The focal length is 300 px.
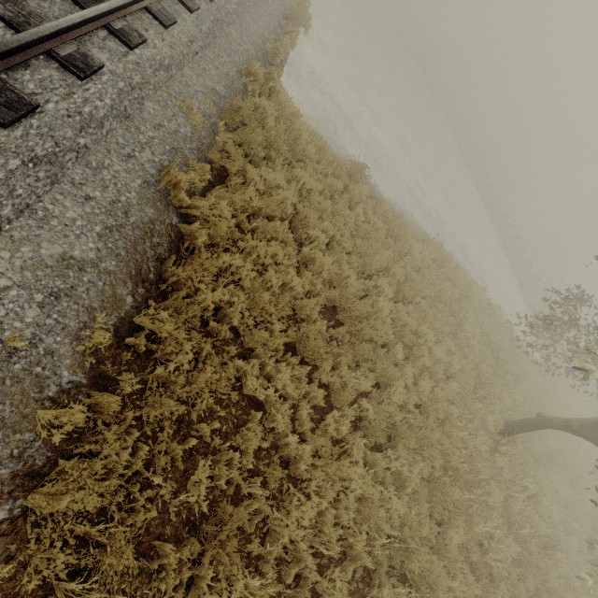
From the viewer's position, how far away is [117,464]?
296 cm

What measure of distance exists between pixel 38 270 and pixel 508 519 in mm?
10402

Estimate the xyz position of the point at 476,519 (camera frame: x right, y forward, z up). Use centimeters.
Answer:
(368, 618, -457)

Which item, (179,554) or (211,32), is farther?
(211,32)

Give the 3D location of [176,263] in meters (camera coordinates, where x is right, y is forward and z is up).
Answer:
(-1.73, 4.21, 0.51)

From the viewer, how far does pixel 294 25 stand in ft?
38.4

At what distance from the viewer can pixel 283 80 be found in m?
10.2

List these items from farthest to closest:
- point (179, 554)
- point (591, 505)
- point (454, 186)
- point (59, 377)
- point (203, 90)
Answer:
point (454, 186) → point (591, 505) → point (203, 90) → point (179, 554) → point (59, 377)

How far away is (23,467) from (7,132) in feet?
10.5

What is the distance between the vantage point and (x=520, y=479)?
28.8 ft

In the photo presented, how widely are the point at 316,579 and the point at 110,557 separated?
259 centimetres

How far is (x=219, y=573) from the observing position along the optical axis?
326cm

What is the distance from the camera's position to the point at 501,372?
11.0m

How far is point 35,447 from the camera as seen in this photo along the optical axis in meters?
2.53

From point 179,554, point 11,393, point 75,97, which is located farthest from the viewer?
point 75,97

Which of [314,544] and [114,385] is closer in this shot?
[114,385]

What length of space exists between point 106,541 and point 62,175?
3716 millimetres

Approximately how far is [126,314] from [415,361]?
6.85m

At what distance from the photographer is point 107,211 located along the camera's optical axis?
3559 millimetres

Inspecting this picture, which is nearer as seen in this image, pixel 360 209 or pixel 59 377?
pixel 59 377

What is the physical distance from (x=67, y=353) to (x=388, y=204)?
1028cm

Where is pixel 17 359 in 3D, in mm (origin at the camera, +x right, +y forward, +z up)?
(-2374, 2520, -508)
